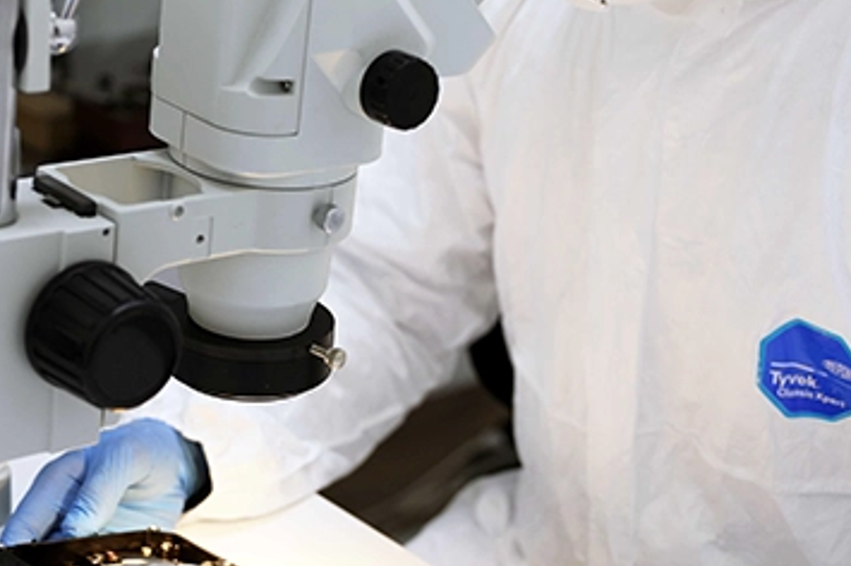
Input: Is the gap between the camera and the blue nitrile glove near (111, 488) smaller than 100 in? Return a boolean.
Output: true
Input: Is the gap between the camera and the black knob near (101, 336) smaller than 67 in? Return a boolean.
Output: true
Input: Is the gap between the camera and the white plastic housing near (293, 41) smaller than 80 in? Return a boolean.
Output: true
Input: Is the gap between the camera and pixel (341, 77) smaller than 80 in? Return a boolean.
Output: true
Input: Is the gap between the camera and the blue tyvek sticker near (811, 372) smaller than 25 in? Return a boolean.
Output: false
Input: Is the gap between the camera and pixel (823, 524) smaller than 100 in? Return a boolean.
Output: true
